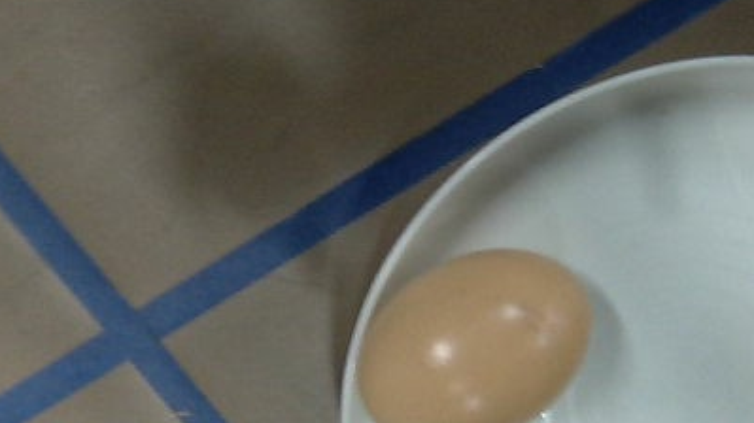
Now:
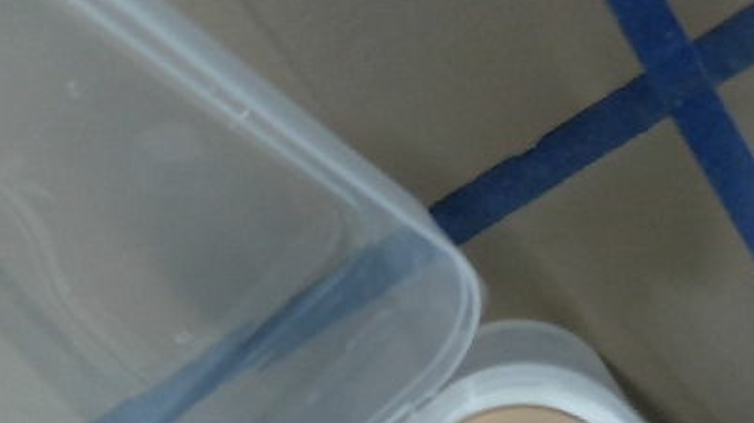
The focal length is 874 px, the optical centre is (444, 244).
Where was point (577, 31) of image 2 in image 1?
out of view
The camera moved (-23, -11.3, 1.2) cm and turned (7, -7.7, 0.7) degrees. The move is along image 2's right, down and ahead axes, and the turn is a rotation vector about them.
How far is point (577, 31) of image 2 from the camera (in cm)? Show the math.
Same point in image 1: out of view, so can't triangulate
Depth ≈ 16.6 cm
